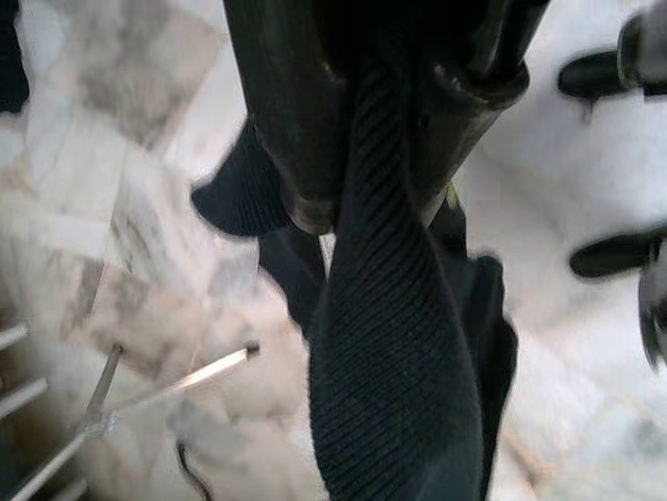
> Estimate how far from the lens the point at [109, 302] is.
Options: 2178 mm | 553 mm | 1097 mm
1097 mm
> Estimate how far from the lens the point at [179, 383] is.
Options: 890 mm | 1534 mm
890 mm
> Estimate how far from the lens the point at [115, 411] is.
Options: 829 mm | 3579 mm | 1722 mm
829 mm
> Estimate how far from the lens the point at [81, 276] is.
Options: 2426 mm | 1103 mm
1103 mm
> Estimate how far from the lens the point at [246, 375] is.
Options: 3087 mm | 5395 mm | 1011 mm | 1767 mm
1011 mm
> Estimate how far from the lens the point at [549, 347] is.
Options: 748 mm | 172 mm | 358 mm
748 mm
